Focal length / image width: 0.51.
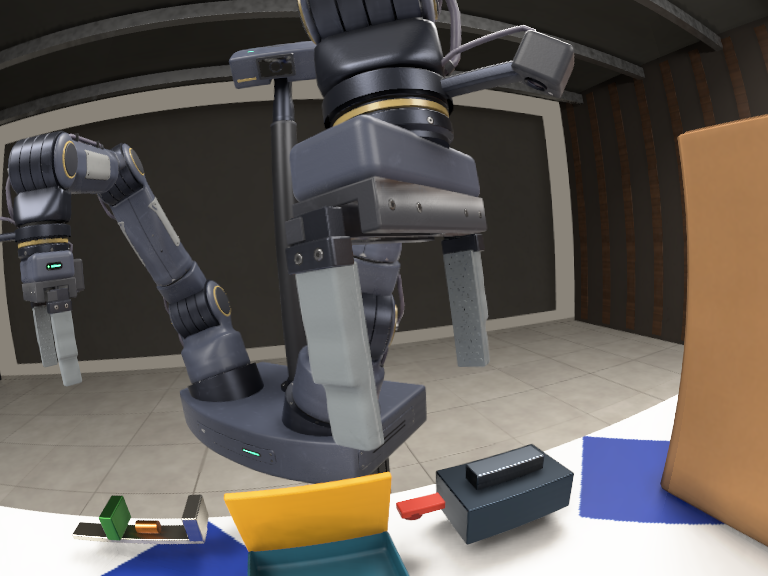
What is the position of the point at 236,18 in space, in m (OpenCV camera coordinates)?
(-1.087, -1.987, 2.282)

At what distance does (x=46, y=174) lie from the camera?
288mm

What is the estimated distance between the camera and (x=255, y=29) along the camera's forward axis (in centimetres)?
272.3

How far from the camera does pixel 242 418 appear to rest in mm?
616

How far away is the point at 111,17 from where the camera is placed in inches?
77.86

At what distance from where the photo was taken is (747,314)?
28.8 cm

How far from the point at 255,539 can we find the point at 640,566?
40.2cm

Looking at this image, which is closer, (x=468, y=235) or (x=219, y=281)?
(x=468, y=235)

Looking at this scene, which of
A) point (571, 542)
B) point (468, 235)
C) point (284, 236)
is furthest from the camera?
point (284, 236)

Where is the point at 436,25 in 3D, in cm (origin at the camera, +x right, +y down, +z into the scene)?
(42.5, -212.3, 267.2)

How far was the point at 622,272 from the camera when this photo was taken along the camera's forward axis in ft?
13.601

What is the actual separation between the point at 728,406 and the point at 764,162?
0.872ft

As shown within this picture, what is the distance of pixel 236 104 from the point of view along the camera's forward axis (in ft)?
14.647

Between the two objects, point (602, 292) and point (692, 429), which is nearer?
point (692, 429)

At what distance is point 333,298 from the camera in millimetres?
139

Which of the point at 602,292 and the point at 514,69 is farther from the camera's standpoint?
the point at 602,292

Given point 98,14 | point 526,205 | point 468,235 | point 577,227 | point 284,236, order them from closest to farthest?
point 468,235 < point 284,236 < point 98,14 < point 577,227 < point 526,205

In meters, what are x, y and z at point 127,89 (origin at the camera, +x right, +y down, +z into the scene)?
(-2.535, -1.962, 2.960)

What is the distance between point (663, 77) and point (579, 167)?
1774 millimetres

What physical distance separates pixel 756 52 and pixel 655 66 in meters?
1.287

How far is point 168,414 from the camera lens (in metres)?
2.640

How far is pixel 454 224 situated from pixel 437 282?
523.5cm

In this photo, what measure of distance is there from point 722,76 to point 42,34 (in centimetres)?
592.1
